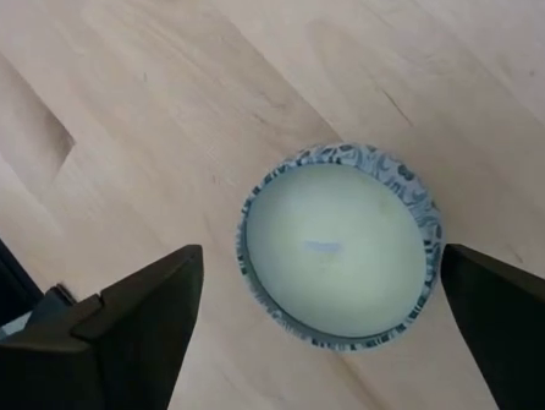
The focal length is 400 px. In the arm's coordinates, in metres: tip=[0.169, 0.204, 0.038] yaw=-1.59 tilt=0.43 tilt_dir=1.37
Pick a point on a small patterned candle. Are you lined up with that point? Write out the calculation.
Small patterned candle: pixel (340, 247)
Going straight down, the gripper lands at: (330, 247)
Error right in the picture ≈ 0.002 m
Error up in the picture ≈ 0.000 m
Picture right, in the arm's axes = (cos(yaw), sin(yaw)) = (cos(-1.59), sin(-1.59)) = (-0.019, -1.000)
Picture up, in the arm's axes = (-sin(yaw), cos(yaw)) = (1.000, -0.019)
Move = error right * picture right + error up * picture up = 0.002 * (-0.019, -1.000) + 0.000 * (1.000, -0.019) = (0.000, -0.002) m
Goal = tip + move = (0.169, 0.204) + (0.000, -0.002) = (0.169, 0.202) m
Distance to move = sqrt(0.000^2 + (-0.002)^2) = 0.002 m
Lined up (within 0.02 m)? 0.002 < 0.02, so yes
